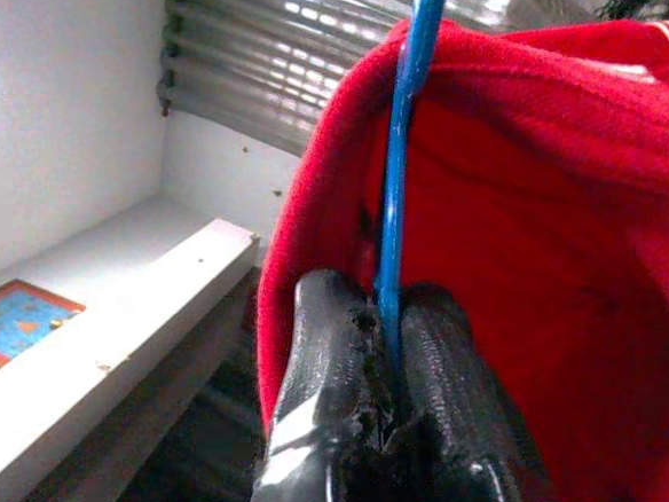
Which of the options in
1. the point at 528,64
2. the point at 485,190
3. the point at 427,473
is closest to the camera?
the point at 427,473

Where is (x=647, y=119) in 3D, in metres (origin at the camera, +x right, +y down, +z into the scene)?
(0.059, -0.025, 0.085)

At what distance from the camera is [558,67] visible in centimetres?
8.7

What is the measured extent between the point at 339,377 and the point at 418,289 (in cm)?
2.9

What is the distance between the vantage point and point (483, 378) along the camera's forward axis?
0.07 m

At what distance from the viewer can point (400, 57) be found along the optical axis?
0.09 meters

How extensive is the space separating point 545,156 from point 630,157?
0.01m

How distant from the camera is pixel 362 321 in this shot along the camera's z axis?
0.07m

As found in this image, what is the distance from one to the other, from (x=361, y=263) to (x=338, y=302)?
1.38 inches

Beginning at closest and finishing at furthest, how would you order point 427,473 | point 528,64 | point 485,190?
1. point 427,473
2. point 528,64
3. point 485,190

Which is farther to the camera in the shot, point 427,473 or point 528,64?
point 528,64

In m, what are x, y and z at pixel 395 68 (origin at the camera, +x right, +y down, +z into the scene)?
(0.012, -0.034, 0.087)

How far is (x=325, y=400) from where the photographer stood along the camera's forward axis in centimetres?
6.0

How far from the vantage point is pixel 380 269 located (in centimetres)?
8.9

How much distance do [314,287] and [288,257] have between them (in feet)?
0.05

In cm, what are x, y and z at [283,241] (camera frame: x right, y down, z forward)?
(-1.1, -0.2, 9.7)

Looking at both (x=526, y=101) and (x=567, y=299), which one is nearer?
(x=526, y=101)

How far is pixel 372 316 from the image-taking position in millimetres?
75

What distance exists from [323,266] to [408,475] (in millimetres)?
52

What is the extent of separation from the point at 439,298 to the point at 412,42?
0.04m

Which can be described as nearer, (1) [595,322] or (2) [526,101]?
(2) [526,101]

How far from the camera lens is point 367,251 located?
4.40 inches

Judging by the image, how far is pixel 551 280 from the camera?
0.15 m
